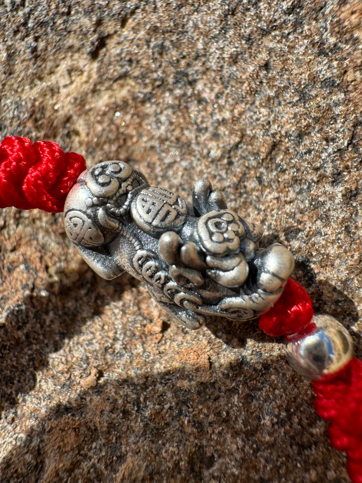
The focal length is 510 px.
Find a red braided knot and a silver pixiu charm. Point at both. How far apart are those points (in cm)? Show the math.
Red braided knot: pixel (288, 311), depth ≈ 3.5 cm
Silver pixiu charm: pixel (174, 246), depth ≈ 3.3 cm
Offset in the image plane ≈ 0.9 cm
Depth offset = 3.5 - 3.3 = 0.2 cm
Total distance = sqrt(offset in the image plane^2 + depth offset^2) = sqrt(0.9^2 + 0.2^2) = 0.9 cm
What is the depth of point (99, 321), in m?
0.044
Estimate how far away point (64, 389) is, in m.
0.043
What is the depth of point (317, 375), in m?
0.035
